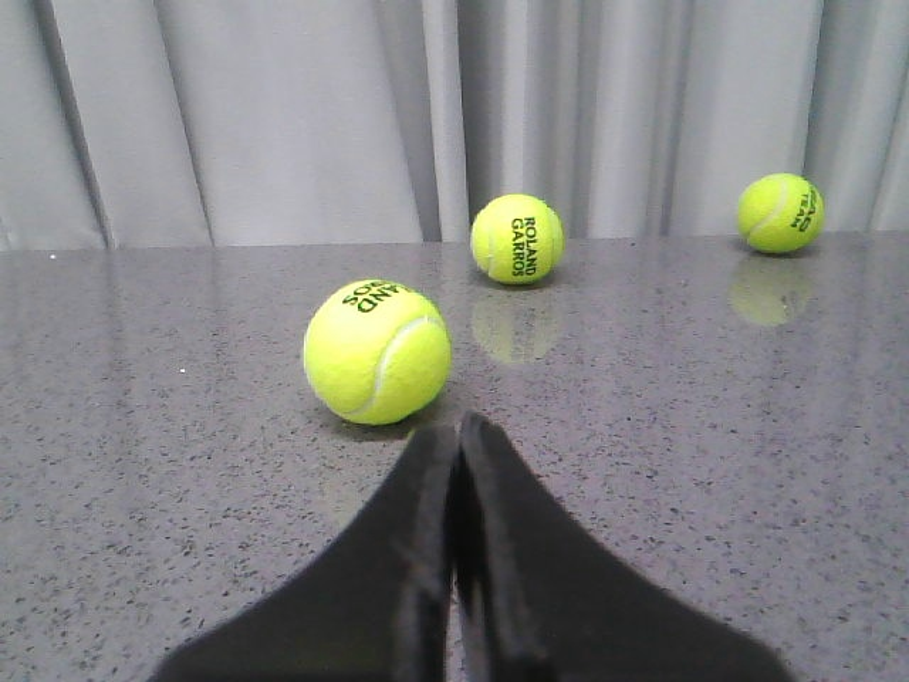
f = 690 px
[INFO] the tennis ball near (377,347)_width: 66 millimetres
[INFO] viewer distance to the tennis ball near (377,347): 301 millimetres
